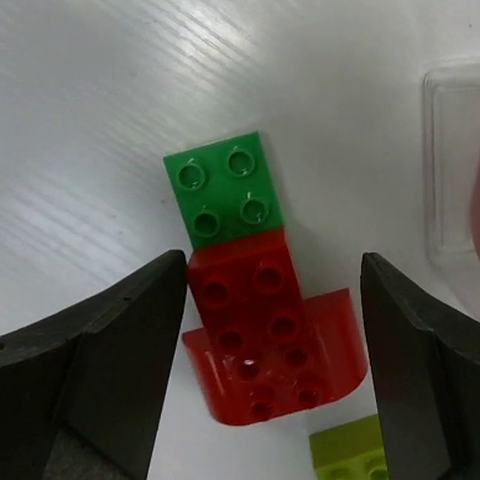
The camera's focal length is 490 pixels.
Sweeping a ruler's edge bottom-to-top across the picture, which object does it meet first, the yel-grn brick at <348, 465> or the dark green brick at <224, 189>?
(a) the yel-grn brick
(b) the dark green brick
a
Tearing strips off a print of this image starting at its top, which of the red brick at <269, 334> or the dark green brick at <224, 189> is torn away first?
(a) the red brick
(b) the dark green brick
b
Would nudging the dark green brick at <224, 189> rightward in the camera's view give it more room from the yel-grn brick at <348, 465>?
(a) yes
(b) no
b
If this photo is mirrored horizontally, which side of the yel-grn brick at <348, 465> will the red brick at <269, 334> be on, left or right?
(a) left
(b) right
b
